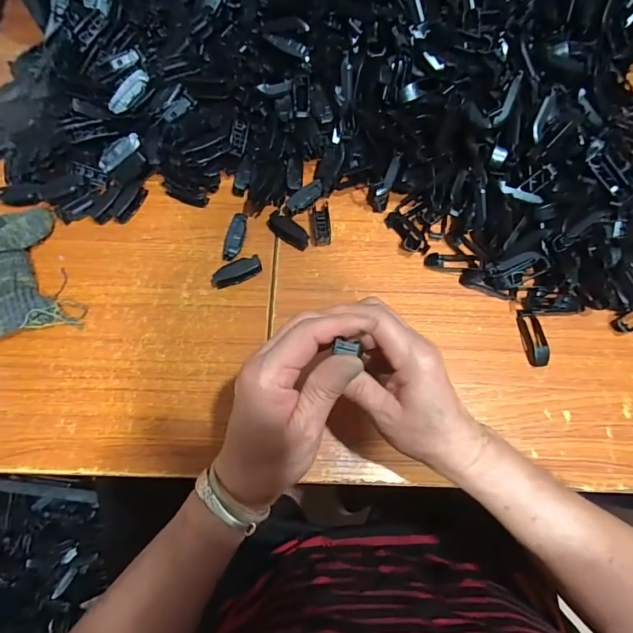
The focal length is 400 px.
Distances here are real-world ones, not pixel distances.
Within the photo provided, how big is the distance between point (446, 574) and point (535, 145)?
402 mm

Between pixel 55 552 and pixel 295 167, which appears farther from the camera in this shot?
pixel 55 552

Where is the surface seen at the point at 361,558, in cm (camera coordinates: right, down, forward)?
(4.3, 23.1, 38.1)

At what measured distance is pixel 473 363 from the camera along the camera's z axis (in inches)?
15.07

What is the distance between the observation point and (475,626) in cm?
24.9

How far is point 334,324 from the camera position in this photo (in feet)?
0.811

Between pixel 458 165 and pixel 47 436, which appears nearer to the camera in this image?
pixel 47 436

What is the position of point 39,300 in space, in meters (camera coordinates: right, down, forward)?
(-0.264, -0.015, 0.379)

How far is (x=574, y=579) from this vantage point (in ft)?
0.828

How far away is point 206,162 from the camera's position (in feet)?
1.298

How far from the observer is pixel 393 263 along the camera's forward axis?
416mm

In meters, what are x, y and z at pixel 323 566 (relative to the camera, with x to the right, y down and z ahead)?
(0.006, 0.231, 0.369)

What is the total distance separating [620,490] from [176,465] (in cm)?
38.3

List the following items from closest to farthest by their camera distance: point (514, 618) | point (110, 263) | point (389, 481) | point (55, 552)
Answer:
point (514, 618) < point (389, 481) < point (110, 263) < point (55, 552)

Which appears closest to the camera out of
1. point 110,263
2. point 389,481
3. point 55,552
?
point 389,481

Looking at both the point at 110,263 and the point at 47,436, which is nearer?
the point at 47,436

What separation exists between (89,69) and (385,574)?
22.57 inches

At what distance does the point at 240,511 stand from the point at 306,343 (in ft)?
0.375

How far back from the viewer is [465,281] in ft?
1.345

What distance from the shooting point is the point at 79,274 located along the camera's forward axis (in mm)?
406

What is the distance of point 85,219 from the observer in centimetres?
42.5

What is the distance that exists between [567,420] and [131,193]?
48.2 cm

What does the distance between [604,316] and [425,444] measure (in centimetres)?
26.4
